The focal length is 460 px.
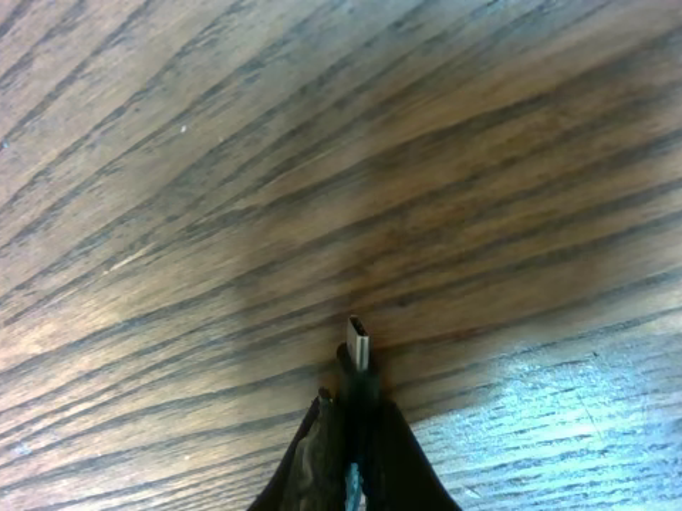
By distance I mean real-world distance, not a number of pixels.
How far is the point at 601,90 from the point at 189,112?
69mm

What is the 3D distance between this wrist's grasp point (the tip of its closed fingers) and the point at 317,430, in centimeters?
2.2

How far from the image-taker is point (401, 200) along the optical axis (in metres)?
0.080

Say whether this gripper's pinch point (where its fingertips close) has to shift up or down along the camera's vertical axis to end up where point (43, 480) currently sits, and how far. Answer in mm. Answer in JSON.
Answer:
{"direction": "down", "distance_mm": 27}

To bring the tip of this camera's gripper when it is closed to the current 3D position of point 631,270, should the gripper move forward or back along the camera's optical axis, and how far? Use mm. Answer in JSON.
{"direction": "back", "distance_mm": 20}

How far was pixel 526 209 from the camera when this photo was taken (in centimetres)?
7.6

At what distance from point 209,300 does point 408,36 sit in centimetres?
6.3

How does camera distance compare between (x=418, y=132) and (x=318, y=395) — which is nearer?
(x=418, y=132)

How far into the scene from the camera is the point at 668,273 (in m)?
0.074

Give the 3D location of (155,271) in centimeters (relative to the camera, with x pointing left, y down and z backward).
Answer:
(3.8, 0.3, -9.7)

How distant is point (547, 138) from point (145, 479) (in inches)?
4.83

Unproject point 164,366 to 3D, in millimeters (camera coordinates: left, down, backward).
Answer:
(39, 25, -106)

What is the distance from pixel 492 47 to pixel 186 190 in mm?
60

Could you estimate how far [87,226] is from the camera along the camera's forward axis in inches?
3.83

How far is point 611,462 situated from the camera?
0.089m

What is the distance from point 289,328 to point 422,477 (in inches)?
1.67

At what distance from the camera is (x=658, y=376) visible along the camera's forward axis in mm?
80

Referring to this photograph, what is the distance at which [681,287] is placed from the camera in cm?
7.4

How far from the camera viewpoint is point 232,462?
112 mm

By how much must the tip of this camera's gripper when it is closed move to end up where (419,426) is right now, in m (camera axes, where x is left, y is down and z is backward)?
(-0.011, 0.002, -0.001)

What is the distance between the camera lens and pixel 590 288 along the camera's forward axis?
0.078 metres

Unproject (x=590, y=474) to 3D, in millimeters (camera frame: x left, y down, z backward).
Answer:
(-51, 45, -91)

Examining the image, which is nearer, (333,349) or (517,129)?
(517,129)

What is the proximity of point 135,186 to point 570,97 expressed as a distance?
0.079m
